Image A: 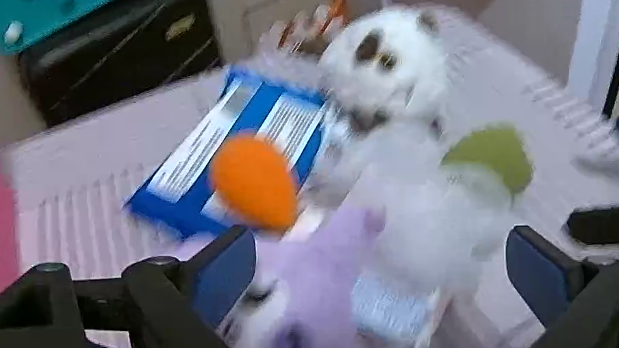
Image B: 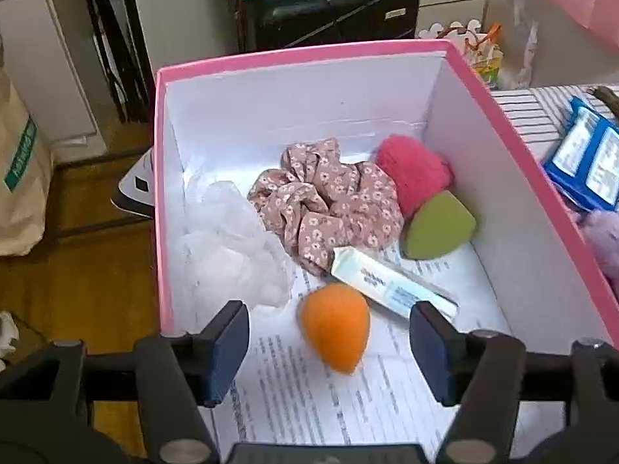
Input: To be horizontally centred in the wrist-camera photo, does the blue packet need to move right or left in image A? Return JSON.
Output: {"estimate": "right"}
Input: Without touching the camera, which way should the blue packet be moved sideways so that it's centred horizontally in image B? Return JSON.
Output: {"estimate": "left"}
